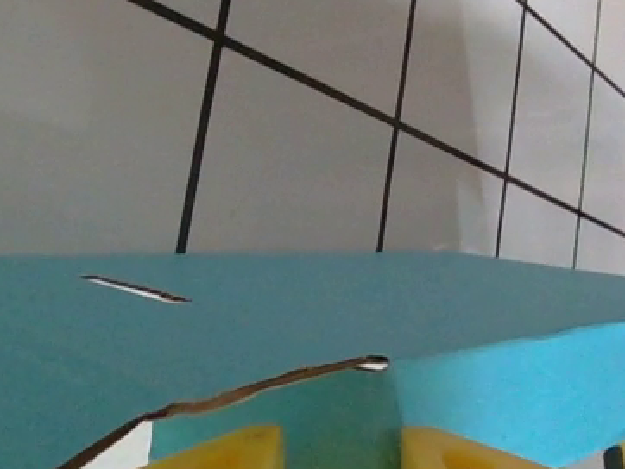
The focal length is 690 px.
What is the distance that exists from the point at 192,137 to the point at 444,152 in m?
0.146

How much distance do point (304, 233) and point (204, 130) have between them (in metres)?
0.059

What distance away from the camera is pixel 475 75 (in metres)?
0.344

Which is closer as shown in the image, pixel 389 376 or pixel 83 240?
pixel 389 376

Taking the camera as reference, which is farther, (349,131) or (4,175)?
(349,131)

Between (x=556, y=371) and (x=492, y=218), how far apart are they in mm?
232

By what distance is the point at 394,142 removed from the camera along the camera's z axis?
298 mm

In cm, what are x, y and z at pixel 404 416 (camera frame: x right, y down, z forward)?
(1.4, 2.8, 10.6)

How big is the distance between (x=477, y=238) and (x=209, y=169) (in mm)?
173

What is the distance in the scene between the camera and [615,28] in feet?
1.561

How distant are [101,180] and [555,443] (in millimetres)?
140

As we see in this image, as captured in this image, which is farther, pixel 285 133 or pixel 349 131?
pixel 349 131

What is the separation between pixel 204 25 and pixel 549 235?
26.8 centimetres

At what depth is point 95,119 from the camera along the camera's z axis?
0.649ft

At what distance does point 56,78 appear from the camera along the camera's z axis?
0.189 m

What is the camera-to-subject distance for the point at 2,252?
18.1cm

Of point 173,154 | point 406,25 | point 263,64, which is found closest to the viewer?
point 173,154

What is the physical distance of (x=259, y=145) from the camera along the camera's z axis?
243 millimetres

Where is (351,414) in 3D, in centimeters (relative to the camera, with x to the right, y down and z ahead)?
(0.6, 2.7, 10.3)

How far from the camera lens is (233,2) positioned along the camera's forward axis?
0.760 feet

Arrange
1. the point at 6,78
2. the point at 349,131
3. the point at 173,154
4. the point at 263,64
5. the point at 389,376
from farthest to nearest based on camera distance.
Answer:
the point at 349,131
the point at 263,64
the point at 173,154
the point at 6,78
the point at 389,376

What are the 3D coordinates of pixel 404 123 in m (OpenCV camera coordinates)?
(0.041, -0.050, 0.303)

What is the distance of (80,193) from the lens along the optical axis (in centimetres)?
19.6
